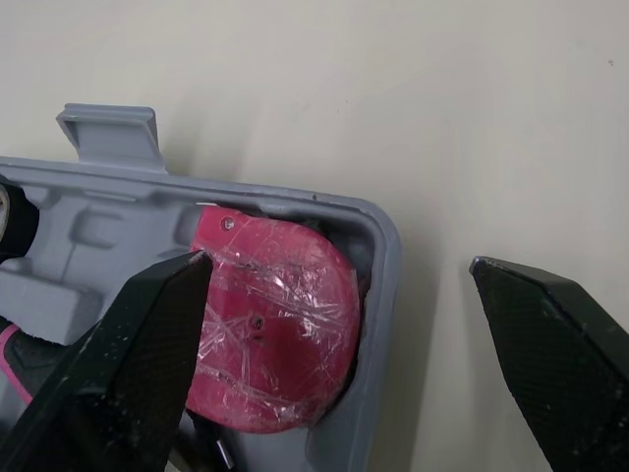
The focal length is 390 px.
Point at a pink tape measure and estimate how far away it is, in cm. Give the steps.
Location: (275, 325)
Opposite edges: (272, 433), (277, 220)
Span in pixels = √((277 − 272)² + (433 − 220)²) = 213 px
Real span ≈ 5.5 cm
Depth = focal length × real span ÷ span in pixels = 390 × 5.5 ÷ 213 = 10.1 cm
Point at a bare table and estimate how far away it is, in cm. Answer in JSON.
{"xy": [394, 80], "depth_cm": 12.8}
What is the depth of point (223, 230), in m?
0.11
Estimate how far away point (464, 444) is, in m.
0.09
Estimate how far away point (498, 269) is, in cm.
8.8
